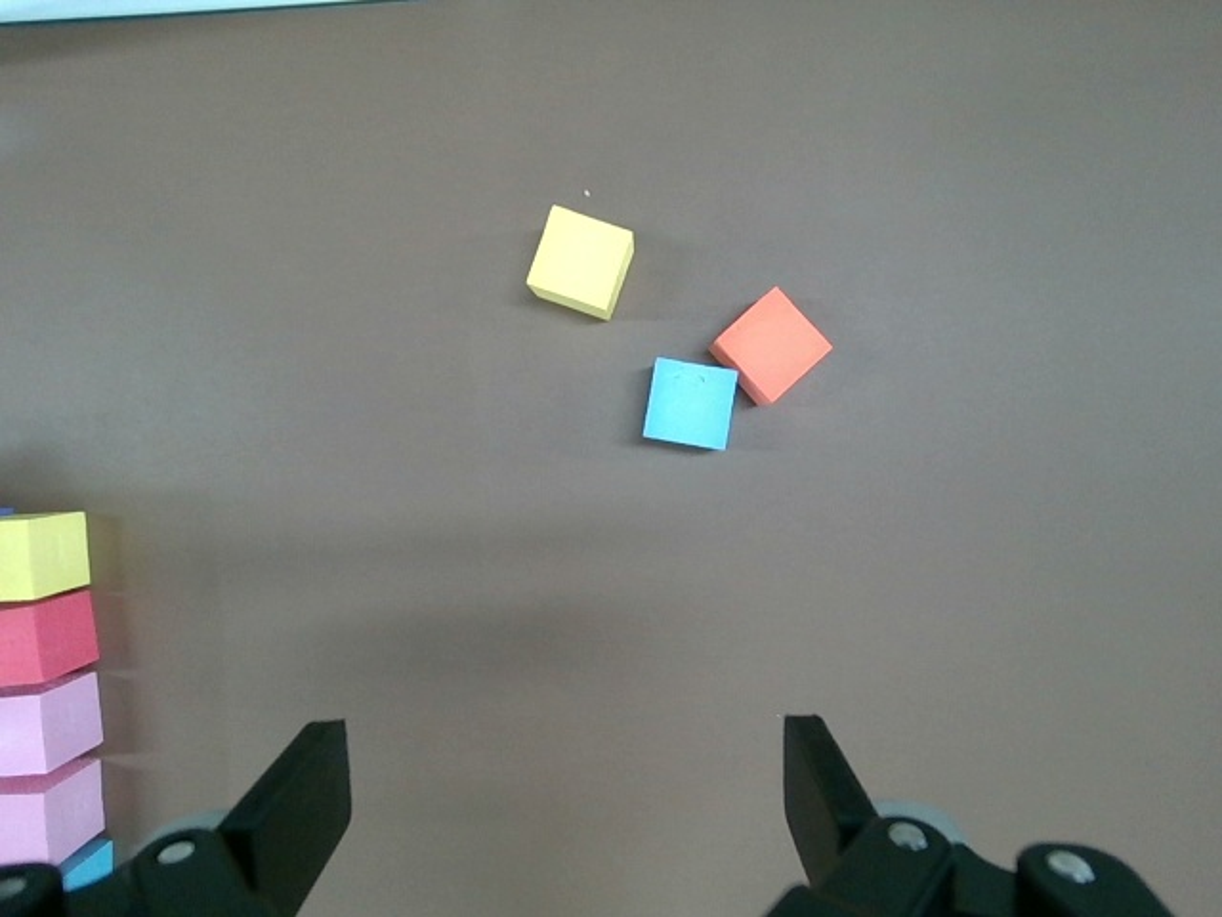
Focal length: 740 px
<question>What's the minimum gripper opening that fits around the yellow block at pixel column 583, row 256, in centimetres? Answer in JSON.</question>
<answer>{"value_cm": 6.5}</answer>
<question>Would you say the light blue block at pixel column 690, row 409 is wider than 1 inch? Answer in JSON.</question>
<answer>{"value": true}</answer>
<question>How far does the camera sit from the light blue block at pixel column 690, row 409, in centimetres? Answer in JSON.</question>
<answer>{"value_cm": 53.9}</answer>
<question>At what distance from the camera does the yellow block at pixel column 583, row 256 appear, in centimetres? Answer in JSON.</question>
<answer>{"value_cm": 53.6}</answer>
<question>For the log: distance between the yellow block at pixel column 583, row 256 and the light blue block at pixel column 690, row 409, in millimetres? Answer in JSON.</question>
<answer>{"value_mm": 135}</answer>
